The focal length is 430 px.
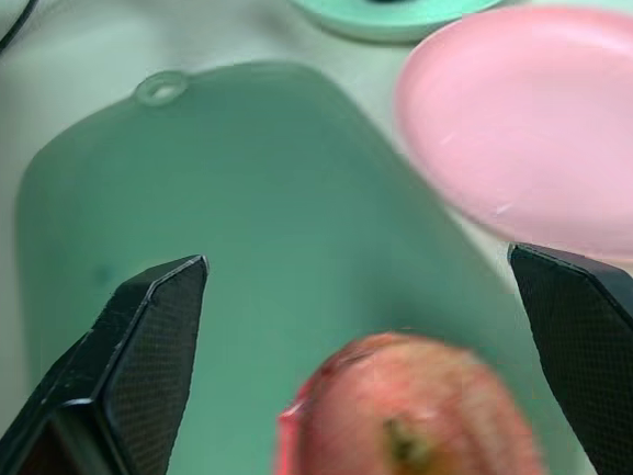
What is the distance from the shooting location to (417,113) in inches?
10.30

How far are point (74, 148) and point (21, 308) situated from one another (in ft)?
0.354

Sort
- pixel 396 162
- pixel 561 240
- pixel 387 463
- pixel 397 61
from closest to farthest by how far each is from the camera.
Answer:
pixel 387 463 → pixel 561 240 → pixel 396 162 → pixel 397 61

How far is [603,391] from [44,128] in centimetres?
32.6

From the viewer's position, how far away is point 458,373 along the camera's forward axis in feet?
0.399

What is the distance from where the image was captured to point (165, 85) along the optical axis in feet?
0.982

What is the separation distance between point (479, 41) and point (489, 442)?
268mm

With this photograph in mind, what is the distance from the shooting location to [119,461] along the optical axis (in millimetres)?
60

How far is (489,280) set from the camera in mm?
203

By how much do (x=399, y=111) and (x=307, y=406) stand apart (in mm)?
189

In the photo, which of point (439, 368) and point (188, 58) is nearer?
point (439, 368)

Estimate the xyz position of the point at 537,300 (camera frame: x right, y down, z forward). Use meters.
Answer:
(0.046, 0.013, 0.090)

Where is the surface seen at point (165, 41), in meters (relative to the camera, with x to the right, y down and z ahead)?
(-0.116, -0.151, 0.331)

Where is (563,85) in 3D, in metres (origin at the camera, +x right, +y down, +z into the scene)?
(0.154, -0.095, 0.269)

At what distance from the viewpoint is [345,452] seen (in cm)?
11.3

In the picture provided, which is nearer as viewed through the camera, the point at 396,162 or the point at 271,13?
the point at 396,162

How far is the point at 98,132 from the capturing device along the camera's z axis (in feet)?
0.907

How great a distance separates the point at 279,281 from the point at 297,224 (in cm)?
3.5

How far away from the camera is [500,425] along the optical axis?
11.2 cm

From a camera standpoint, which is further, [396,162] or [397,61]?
[397,61]

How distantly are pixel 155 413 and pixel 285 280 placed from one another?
0.461 ft

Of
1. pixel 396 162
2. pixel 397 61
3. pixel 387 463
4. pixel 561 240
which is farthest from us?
pixel 397 61

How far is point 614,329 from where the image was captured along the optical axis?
67 millimetres
